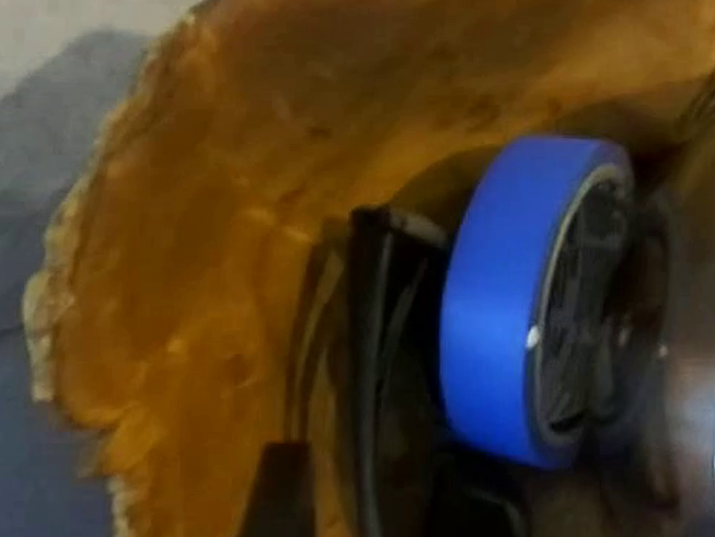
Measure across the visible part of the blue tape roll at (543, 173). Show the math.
Actual size ~ 9.0 cm
Edge pixels: (494, 454), (556, 137)
Apparent size = sqrt((556 - 494)**2 + (454 - 137)**2) = 323 px
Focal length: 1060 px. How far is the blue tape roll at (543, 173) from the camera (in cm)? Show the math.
Distance from the camera = focal length * actual size / apparent size = 1060 * 9.0 / 323 = 29.5 cm
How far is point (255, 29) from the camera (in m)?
0.223
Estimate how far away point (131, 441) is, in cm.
22.7
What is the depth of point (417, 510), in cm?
31.5
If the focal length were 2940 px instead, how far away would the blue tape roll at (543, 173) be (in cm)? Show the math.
Distance from the camera = focal length * actual size / apparent size = 2940 * 9.0 / 323 = 81.9 cm
